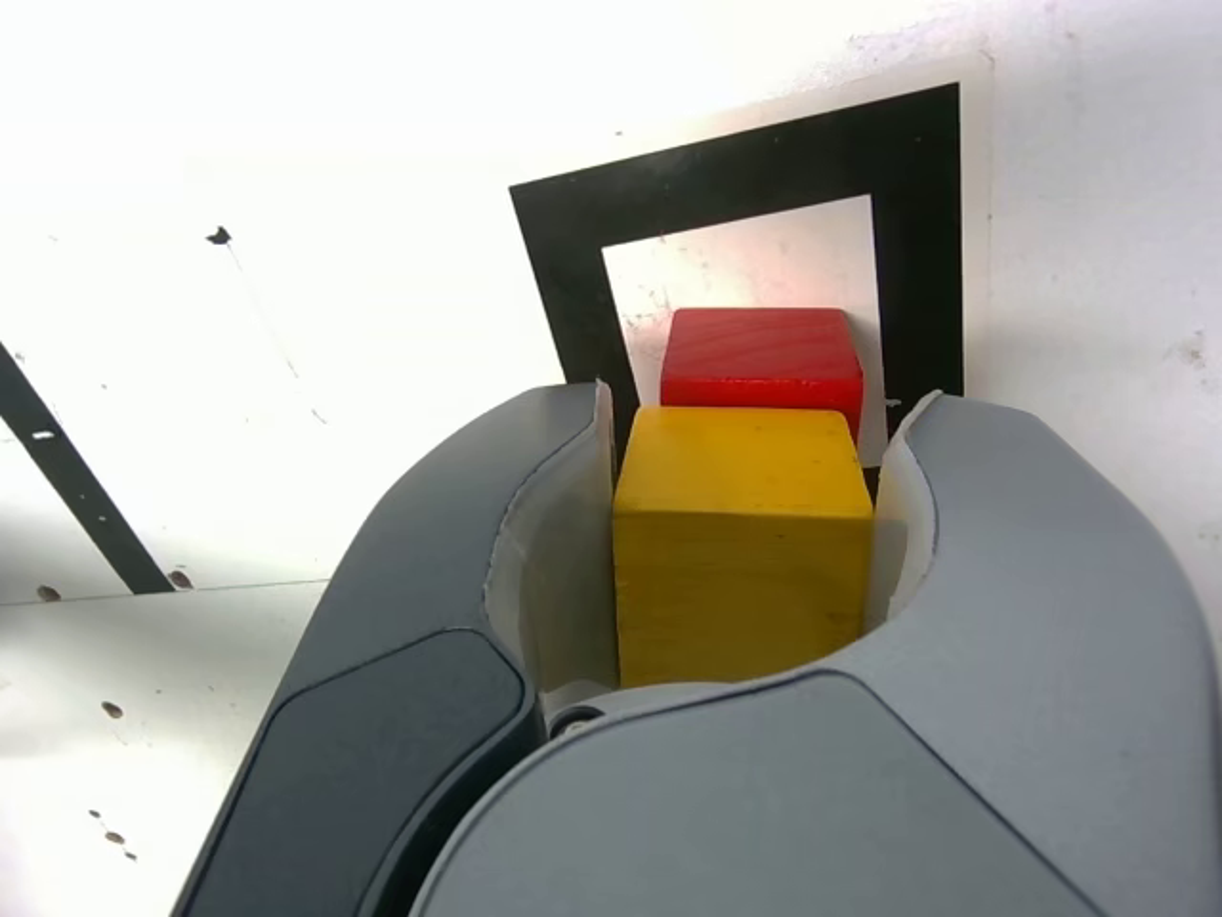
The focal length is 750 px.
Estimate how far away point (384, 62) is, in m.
0.164
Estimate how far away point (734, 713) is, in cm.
6.0
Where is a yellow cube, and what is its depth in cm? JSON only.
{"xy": [741, 545], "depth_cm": 11.2}
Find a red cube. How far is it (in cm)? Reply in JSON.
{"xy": [760, 358], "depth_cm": 15.4}
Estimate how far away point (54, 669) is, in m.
0.314
